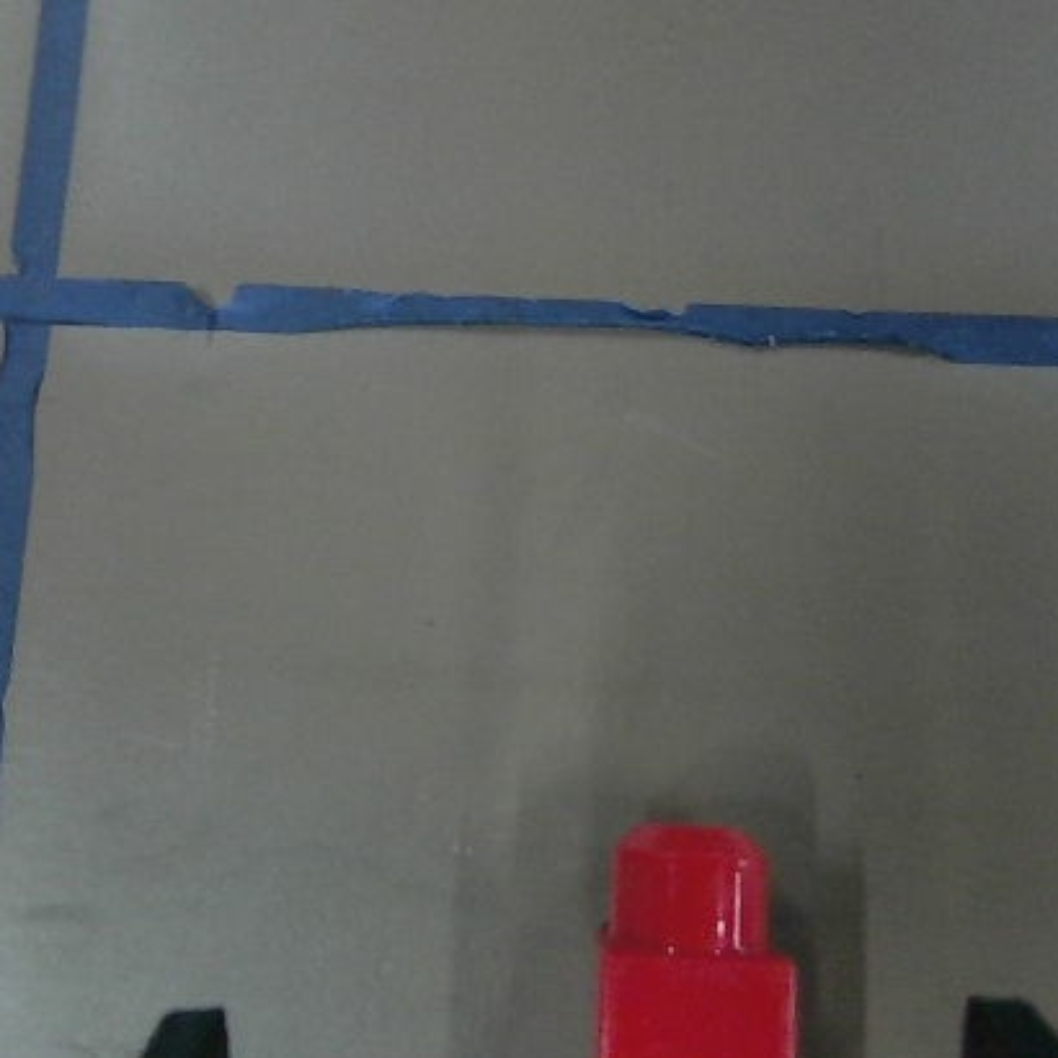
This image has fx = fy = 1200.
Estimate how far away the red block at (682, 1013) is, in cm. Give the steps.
True size ≈ 3.0 cm
Edges: (599, 1012), (793, 1015)
Size in the image = √((793 - 599)² + (1015 - 1012)²) = 194 px
Distance = focal length × true size / size in the image = 1200 × 3.0 / 194 = 18.6 cm
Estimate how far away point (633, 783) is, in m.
0.23
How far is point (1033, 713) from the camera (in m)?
0.22
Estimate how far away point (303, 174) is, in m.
0.24
